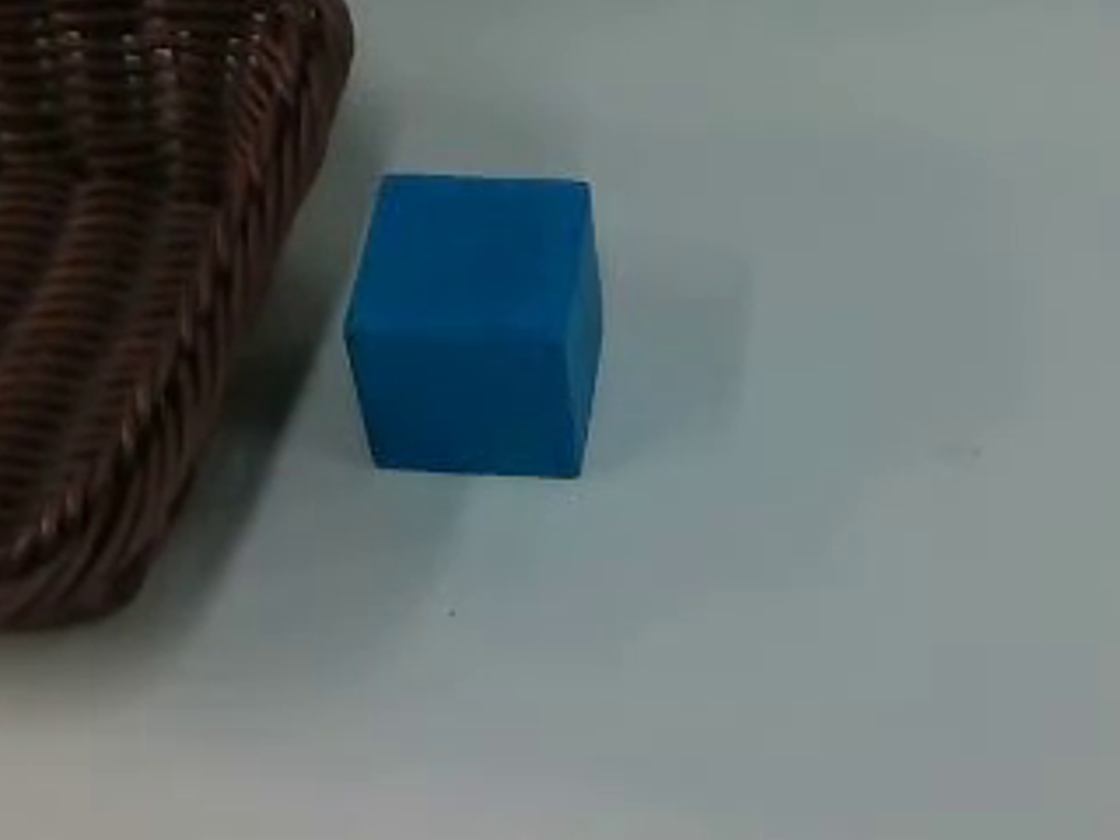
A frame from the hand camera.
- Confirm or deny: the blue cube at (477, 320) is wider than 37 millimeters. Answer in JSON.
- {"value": true}
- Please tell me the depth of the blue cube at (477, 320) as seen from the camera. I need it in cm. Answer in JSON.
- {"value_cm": 46.1}
